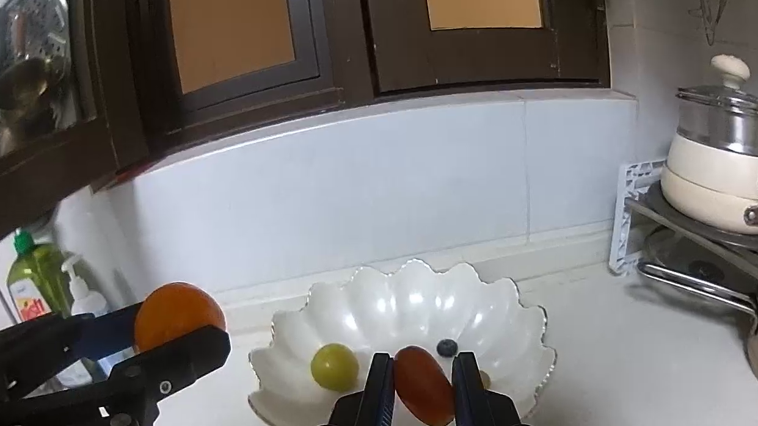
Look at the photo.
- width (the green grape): 0.05 metres
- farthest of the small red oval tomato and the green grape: the green grape
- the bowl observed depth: 0.45 metres
